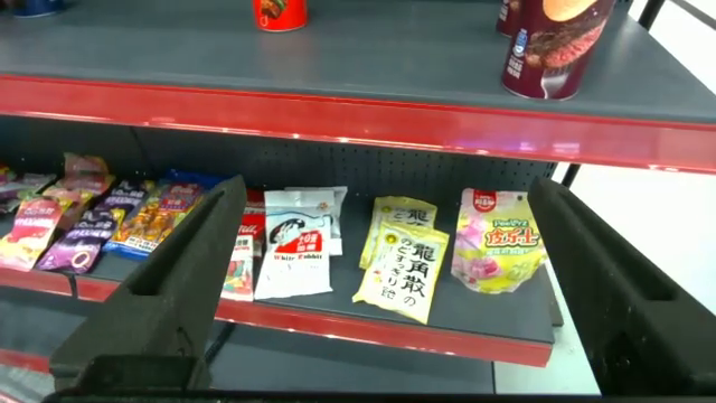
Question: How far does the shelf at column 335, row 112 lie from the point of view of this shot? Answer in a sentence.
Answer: From the lens, the shelf at column 335, row 112 is about 12.5 in away.

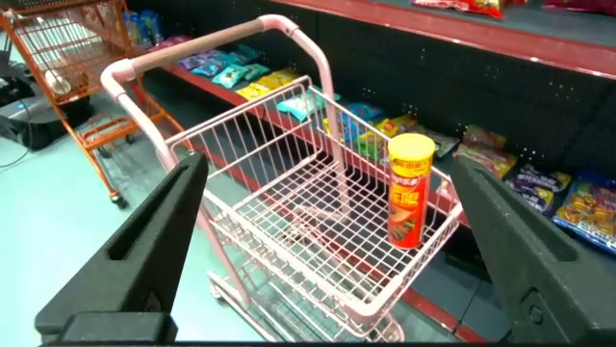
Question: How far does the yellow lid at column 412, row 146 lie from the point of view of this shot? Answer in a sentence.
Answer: From the lens, the yellow lid at column 412, row 146 is about 18.5 in away.

